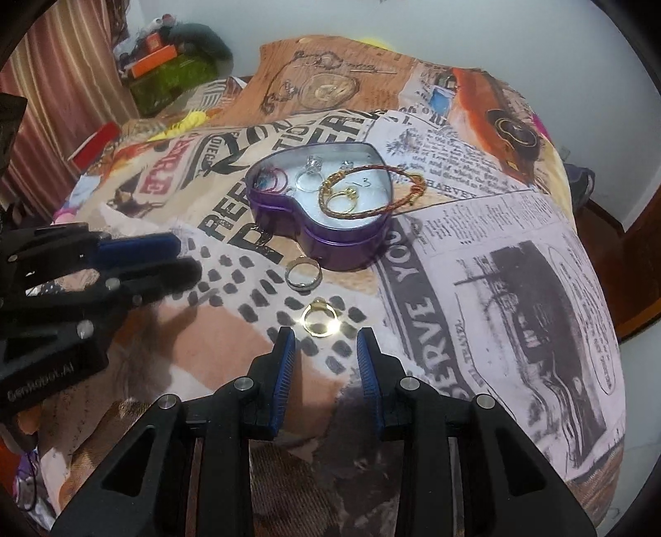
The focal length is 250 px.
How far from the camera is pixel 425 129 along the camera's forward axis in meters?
0.231

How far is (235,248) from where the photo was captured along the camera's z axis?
162 millimetres

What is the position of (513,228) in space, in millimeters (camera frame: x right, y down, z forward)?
(156, -36, 163)

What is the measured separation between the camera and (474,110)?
16.23 inches

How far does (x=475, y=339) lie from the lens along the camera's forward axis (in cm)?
12.1

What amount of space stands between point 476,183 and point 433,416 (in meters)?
0.210

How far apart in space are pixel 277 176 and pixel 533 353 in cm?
20.8

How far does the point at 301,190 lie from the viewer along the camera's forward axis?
0.163m

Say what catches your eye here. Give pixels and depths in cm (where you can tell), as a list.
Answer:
- two-tone band (302, 274)
- gold braided bracelet (372, 193)
- purple heart-shaped tin (342, 247): 13.6 cm
- gold ring (320, 320)

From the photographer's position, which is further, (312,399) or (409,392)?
(312,399)

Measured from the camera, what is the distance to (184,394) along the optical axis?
0.323ft

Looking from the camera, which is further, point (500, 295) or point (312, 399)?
point (500, 295)

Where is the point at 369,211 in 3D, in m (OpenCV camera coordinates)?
(0.025, -0.033, 0.133)

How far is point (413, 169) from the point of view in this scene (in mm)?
203

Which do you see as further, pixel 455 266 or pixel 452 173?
pixel 452 173

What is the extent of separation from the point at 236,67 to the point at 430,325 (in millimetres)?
1837

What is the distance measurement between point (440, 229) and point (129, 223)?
27.4 centimetres

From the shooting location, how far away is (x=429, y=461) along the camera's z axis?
0.046m
